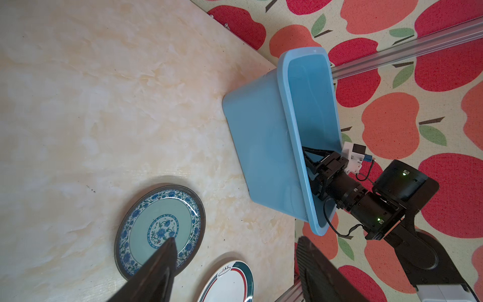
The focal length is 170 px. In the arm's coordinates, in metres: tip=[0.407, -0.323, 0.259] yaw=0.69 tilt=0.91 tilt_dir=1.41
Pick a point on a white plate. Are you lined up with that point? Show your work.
White plate: pixel (229, 286)
Where the gripper would land if lowered straight down: (130, 192)
Offset right in the picture ≈ 0.210 m
Offset up in the picture ≈ -0.228 m
Picture right, in the arm's axes = (cos(yaw), sin(yaw)) = (cos(0.69), sin(0.69)) = (0.771, 0.637)
Picture up, in the arm's axes = (-sin(yaw), cos(yaw)) = (-0.637, 0.771)
Move = offset right × picture right + offset up × picture up = 0.210 × (0.771, 0.637) + (-0.228) × (-0.637, 0.771) = (0.307, -0.042) m
Target = tip + move = (0.407, -0.323) + (0.307, -0.042) = (0.714, -0.365) m
Distance to move = √(0.307² + (-0.042)²) = 0.310 m
Lined up (within 0.02 m)? 0.310 ≥ 0.02, so no
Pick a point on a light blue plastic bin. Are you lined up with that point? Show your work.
Light blue plastic bin: pixel (280, 112)
Where the gripper would land if lowered straight down: (130, 192)
Offset right in the picture ≈ 0.180 m
Offset up in the picture ≈ 0.122 m
Picture right, in the arm's axes = (cos(yaw), sin(yaw)) = (cos(0.69), sin(0.69)) = (0.771, 0.637)
Picture up, in the arm's axes = (-sin(yaw), cos(yaw)) = (-0.637, 0.771)
Move = offset right × picture right + offset up × picture up = 0.180 × (0.771, 0.637) + 0.122 × (-0.637, 0.771) = (0.061, 0.209) m
Target = tip + move = (0.407, -0.323) + (0.061, 0.209) = (0.468, -0.114) m
Distance to move = √(0.061² + 0.209²) = 0.218 m
Lined up (within 0.02 m)? 0.218 ≥ 0.02, so no
